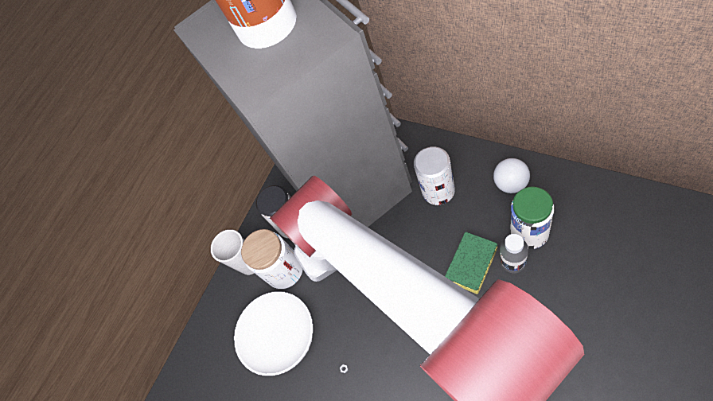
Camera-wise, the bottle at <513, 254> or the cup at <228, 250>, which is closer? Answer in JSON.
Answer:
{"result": "bottle"}
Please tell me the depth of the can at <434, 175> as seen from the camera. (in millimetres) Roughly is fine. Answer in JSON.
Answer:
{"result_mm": 958}
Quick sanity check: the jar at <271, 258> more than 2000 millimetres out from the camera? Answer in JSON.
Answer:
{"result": false}
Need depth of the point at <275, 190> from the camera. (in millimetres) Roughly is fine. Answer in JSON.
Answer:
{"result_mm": 1026}
